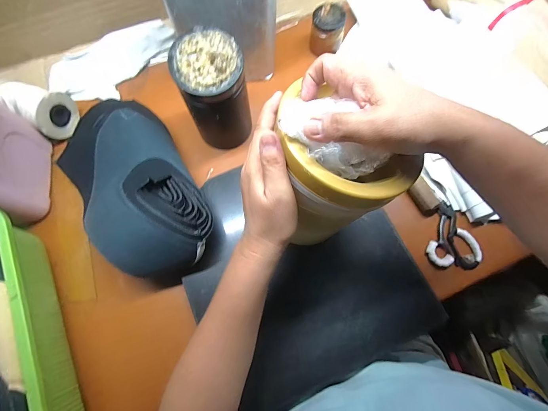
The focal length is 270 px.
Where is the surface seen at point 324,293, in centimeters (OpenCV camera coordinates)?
(7.2, 12.4, 37.9)

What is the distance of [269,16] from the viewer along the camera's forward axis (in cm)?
39.8

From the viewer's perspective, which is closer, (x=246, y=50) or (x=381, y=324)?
(x=381, y=324)

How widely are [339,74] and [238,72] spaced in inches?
6.62

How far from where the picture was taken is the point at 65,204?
43.5 cm

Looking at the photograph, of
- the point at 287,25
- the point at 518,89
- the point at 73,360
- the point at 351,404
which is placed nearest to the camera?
the point at 351,404

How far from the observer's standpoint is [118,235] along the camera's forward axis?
33.1 cm

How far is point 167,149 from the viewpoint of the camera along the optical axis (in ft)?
1.326

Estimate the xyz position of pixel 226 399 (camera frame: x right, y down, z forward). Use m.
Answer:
(-0.048, 0.196, 0.272)

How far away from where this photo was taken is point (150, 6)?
0.497 metres

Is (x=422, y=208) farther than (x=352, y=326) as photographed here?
Yes

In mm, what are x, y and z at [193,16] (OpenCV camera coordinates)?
(-116, -272, 386)

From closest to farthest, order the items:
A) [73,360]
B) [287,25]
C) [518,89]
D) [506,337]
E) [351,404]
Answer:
[351,404] < [73,360] < [518,89] < [287,25] < [506,337]

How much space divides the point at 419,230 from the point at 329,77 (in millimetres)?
312

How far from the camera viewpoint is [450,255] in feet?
1.323

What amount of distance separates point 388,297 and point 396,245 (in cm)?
7.4

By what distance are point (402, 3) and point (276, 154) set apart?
0.508 meters

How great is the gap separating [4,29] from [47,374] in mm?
504

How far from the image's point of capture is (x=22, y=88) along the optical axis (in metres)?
0.435

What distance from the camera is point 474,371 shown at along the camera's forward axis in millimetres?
609

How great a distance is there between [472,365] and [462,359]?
0.102 ft

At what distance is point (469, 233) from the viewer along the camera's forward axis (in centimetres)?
40.6

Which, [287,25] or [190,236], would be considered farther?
[287,25]
